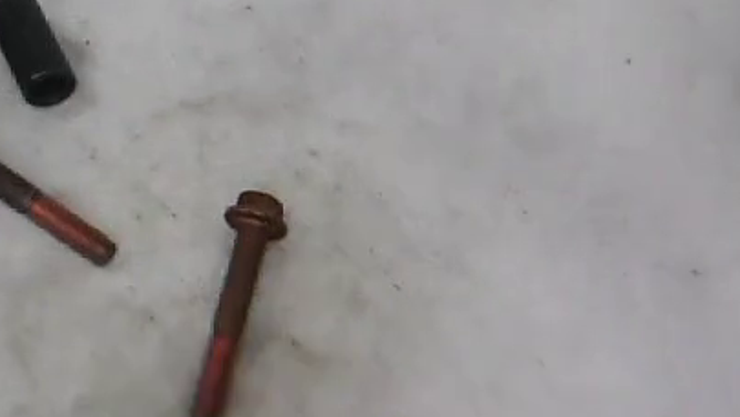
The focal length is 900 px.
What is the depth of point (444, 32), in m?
0.322
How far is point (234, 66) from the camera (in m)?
0.309
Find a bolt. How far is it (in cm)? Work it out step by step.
Position in the image: (256, 218)
Edges: (224, 414), (261, 192)
Span in the image = sqrt((261 - 224)^2 + (414 - 192)^2) = 225 px
Actual span: about 6.9 cm
Depth = focal length * actual span / span in the image = 900 * 6.9 / 225 = 27.6 cm
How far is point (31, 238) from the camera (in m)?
0.281
